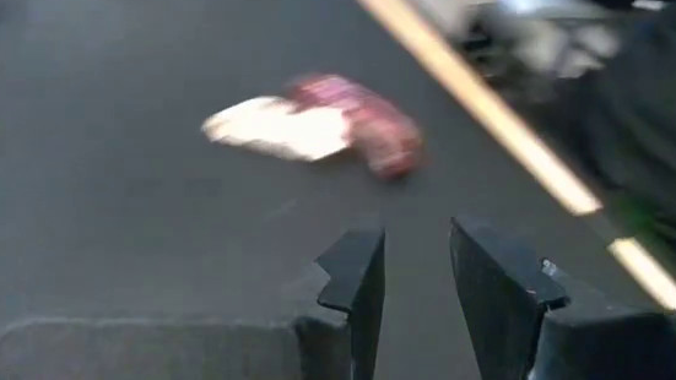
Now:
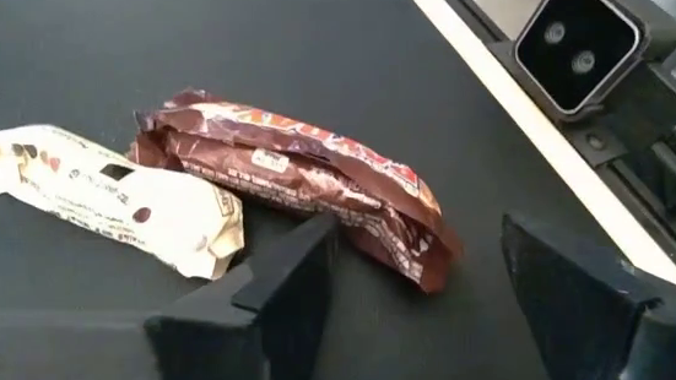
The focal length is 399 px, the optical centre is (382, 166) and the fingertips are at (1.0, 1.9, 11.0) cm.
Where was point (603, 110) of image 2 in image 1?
[515, 79]
